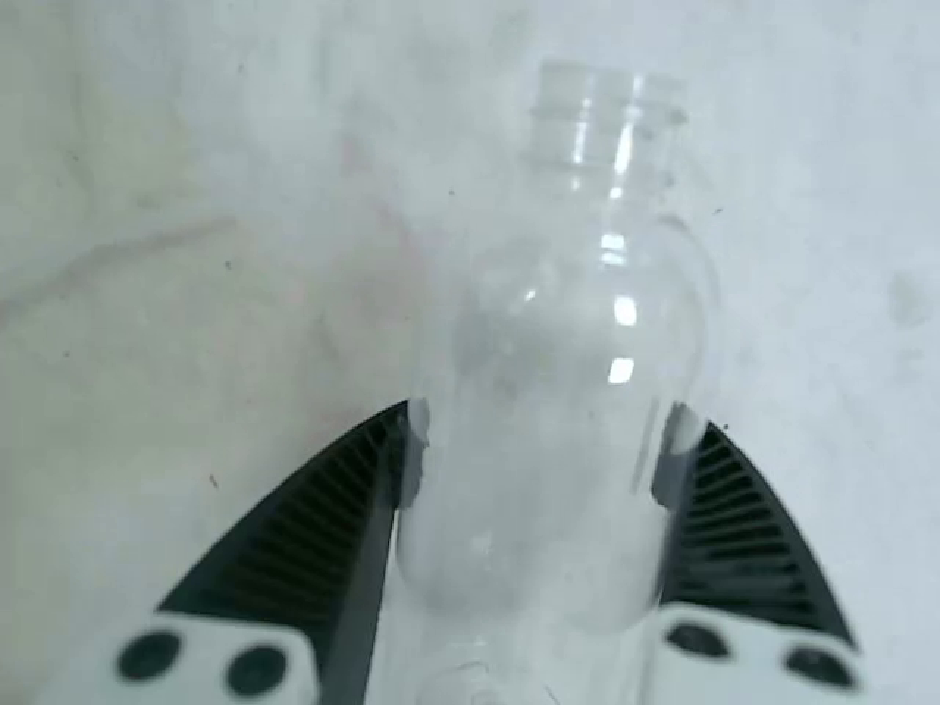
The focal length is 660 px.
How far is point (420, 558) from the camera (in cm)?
13.9
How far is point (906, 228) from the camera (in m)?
0.14
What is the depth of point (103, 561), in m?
0.14
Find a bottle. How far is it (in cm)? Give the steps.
Pixel: (566, 370)
Opposite edges: (419, 370), (702, 424)
Apparent span = √((702 − 419)² + (424 − 370)²) = 288 px
True span ≈ 5.8 cm
Distance from the camera = focal length × true span / apparent span = 660 × 5.8 / 288 = 13.3 cm
